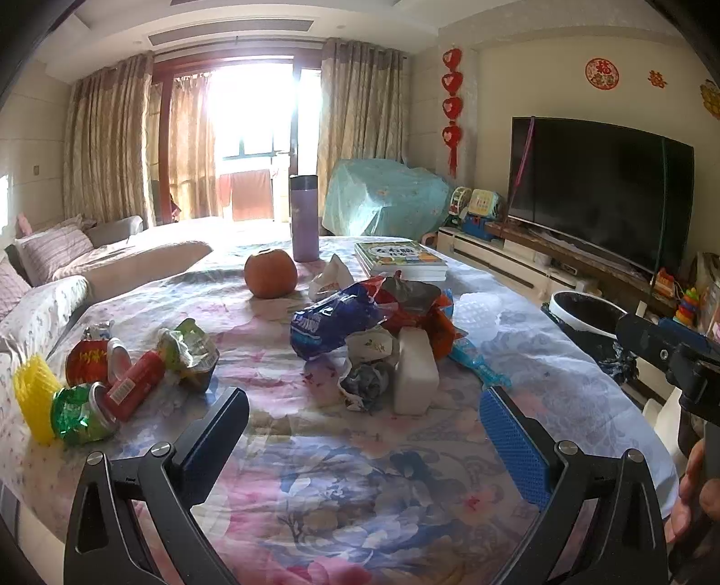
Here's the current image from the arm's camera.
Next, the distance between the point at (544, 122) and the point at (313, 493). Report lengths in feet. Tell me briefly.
~6.1 ft

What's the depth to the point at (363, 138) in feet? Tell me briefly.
7.7 ft or so.

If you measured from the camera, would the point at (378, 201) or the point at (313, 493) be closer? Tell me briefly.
The point at (313, 493), I think.

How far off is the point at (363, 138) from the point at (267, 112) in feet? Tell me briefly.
About 4.7 ft, straight-line.

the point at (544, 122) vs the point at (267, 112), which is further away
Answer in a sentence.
The point at (267, 112), it's more distant.

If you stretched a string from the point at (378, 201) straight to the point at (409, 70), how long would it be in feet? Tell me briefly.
~5.6 ft

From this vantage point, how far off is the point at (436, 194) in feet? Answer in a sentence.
I'd estimate 6.4 ft.

